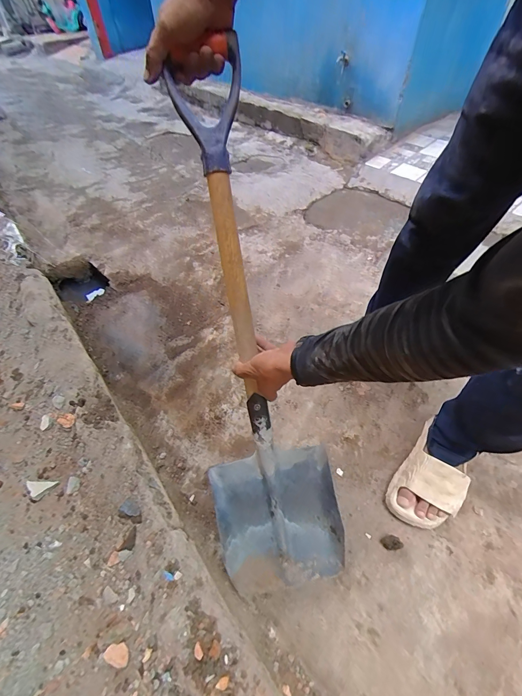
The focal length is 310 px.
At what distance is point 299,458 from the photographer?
612 mm

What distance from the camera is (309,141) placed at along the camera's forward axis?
1937 millimetres

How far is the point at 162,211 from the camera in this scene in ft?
5.250

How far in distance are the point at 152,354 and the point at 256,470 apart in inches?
21.10

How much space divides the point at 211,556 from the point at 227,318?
2.242 ft

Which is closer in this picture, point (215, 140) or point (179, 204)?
point (215, 140)

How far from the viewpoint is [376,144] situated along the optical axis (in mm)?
1660

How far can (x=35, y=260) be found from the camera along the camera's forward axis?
1133 mm

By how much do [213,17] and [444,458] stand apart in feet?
2.866

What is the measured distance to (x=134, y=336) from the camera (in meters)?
1.018

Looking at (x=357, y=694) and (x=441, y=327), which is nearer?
(x=441, y=327)

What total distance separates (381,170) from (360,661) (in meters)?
1.849

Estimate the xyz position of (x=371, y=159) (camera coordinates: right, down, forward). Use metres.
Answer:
(0.586, -1.000, 1.653)

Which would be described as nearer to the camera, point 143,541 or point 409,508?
point 143,541

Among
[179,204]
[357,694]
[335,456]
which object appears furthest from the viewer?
[179,204]

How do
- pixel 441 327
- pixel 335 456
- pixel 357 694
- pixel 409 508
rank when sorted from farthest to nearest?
pixel 335 456
pixel 409 508
pixel 357 694
pixel 441 327

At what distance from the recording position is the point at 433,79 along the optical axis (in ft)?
5.371

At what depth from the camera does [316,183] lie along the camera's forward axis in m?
1.688

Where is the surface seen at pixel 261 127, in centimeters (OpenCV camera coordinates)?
(0.2, -158.9, 224.4)

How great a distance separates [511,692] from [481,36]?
8.688ft

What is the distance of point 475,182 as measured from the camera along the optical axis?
1.581 ft

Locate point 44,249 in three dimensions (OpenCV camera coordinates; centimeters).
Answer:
(-88.0, -39.9, 126.7)

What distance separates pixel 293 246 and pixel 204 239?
1.322 feet
